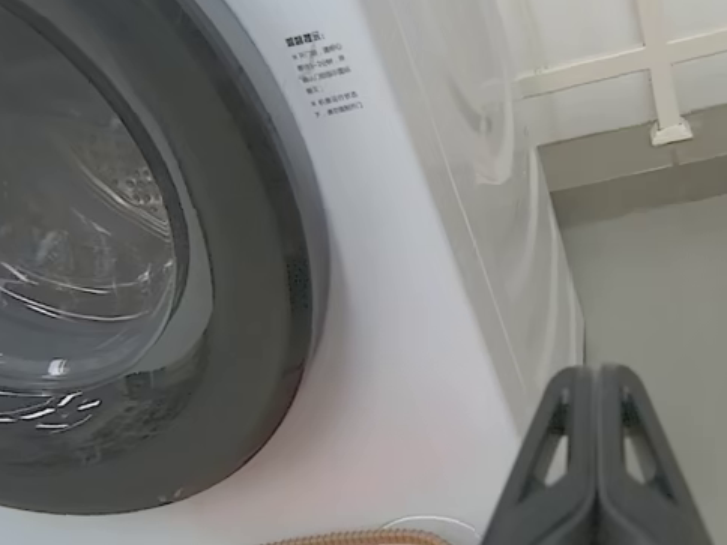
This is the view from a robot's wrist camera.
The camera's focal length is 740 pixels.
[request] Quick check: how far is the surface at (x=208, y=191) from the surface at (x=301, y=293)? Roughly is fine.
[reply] My estimate is 80 mm.
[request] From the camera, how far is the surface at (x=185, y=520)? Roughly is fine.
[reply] The camera is 680 mm from the surface at (x=185, y=520).
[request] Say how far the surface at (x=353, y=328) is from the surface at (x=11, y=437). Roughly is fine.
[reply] Estimated: 289 mm.
